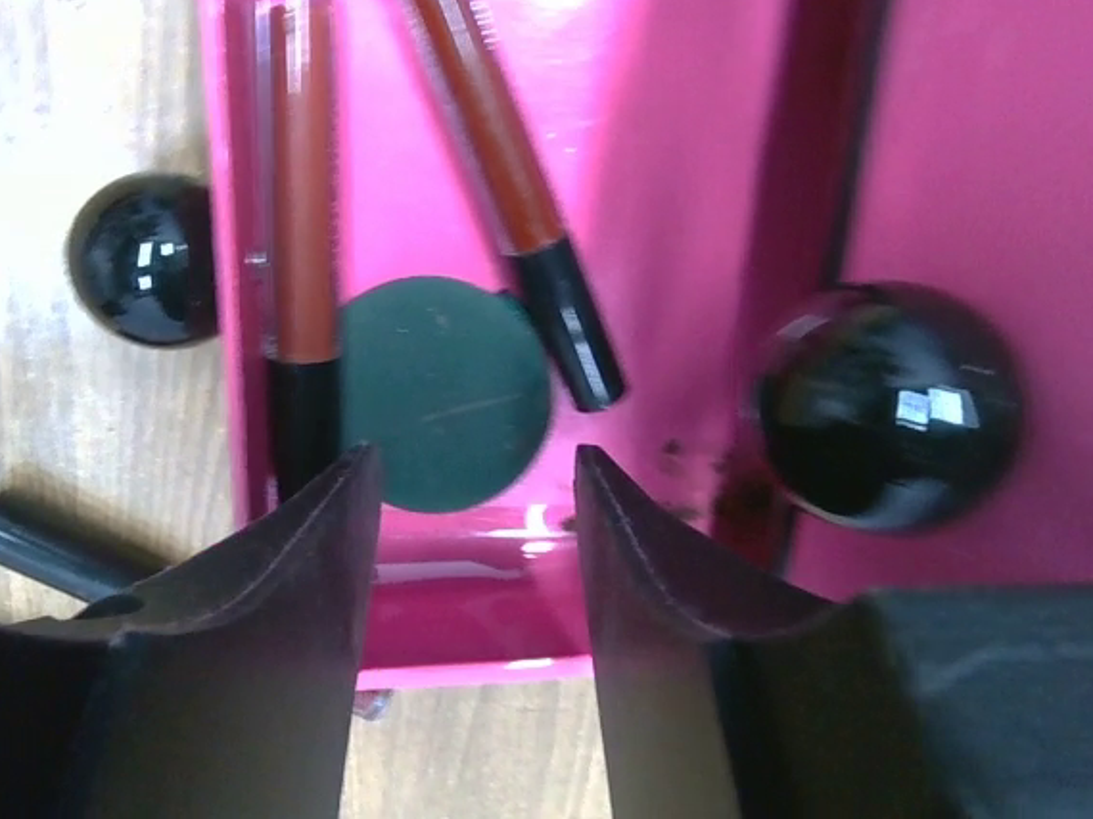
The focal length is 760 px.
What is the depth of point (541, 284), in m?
0.148
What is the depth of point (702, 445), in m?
0.183
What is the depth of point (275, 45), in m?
0.126
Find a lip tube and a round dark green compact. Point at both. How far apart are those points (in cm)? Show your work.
Lip tube: pixel (482, 108), depth ≈ 13.6 cm
Round dark green compact: pixel (447, 386), depth ≈ 15.7 cm
Offset in the image plane ≈ 5.2 cm
Depth offset = 15.7 - 13.6 = 2.1 cm
Distance = √(offset in the image plane² + depth offset²) = √(5.2² + 2.1²) = 5.6 cm
